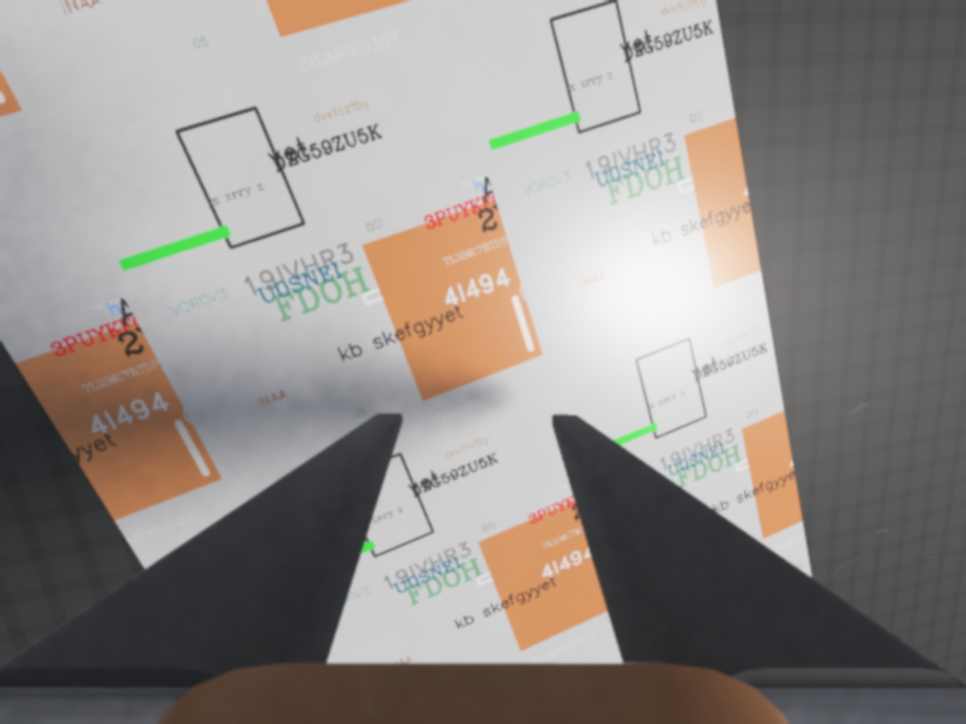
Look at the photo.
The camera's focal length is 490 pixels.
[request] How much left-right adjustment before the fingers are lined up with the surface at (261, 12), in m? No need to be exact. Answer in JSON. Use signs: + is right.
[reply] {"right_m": -0.05}
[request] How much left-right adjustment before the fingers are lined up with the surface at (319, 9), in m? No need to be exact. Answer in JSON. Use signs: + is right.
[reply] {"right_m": -0.04}
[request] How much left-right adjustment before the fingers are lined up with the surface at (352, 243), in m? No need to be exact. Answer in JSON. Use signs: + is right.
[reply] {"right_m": -0.03}
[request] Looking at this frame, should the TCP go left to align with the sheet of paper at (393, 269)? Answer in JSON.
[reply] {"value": true}
